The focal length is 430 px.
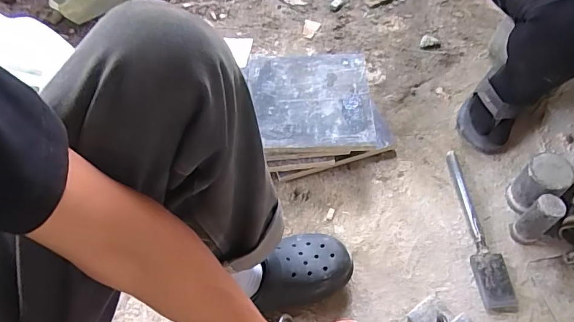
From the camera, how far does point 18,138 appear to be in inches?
10.15

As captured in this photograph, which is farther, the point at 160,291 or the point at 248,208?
the point at 248,208

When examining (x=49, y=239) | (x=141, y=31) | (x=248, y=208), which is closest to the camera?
(x=49, y=239)

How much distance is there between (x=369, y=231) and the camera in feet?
2.574

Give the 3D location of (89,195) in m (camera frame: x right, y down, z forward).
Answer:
(-0.135, 0.024, 0.293)

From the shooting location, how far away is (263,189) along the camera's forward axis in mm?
503

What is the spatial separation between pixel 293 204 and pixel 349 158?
0.490 feet

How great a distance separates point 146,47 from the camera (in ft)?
1.031

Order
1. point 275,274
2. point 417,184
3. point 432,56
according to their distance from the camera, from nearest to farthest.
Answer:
point 275,274
point 417,184
point 432,56

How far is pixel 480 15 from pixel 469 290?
799mm

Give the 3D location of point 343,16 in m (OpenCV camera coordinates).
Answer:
(0.156, -0.399, 1.191)

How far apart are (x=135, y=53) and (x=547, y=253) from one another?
2.515 ft

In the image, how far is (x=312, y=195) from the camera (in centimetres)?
83.3

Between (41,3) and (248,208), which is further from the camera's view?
(41,3)

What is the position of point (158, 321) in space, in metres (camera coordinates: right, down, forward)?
(-0.215, 0.270, 0.707)

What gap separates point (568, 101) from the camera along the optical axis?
0.971m

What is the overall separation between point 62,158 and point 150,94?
0.248 feet

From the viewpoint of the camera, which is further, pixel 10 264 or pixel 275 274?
pixel 275 274

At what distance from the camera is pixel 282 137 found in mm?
809

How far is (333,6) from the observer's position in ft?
4.002

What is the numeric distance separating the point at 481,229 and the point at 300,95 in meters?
0.433

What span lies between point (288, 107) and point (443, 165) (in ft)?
1.118

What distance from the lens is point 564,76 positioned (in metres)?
0.629
